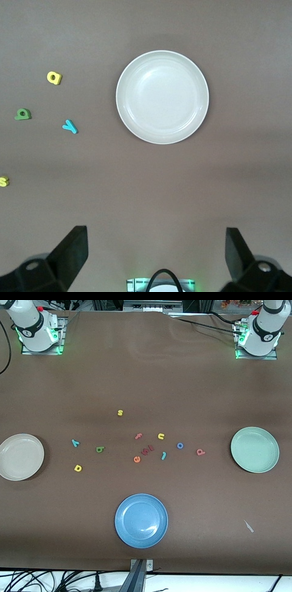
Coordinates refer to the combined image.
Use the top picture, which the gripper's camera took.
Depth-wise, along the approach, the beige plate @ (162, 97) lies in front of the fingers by 37.5 cm.
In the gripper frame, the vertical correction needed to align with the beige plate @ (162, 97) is 12.6 cm up.
